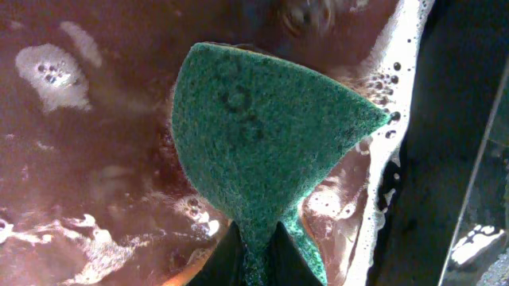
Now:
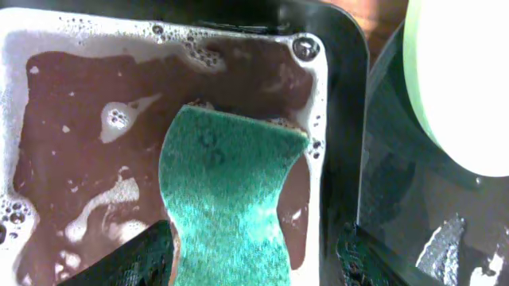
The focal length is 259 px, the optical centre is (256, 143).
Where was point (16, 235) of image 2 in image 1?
out of view
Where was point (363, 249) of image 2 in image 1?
on the gripper
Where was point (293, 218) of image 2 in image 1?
[341, 220]
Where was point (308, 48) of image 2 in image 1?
out of view
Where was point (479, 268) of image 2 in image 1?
out of view
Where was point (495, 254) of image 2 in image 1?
out of view
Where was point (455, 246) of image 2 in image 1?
out of view
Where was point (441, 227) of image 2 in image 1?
out of view
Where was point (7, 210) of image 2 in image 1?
out of view
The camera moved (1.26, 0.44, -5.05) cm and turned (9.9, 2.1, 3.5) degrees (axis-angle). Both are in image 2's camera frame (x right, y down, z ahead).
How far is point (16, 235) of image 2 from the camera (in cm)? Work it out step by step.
Match in image 1: out of view, so can't triangulate
Depth ~ 12.7 cm
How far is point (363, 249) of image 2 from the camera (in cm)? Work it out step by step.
Match in image 1: it moves with the camera, so can't triangulate
Depth ~ 7.5 cm
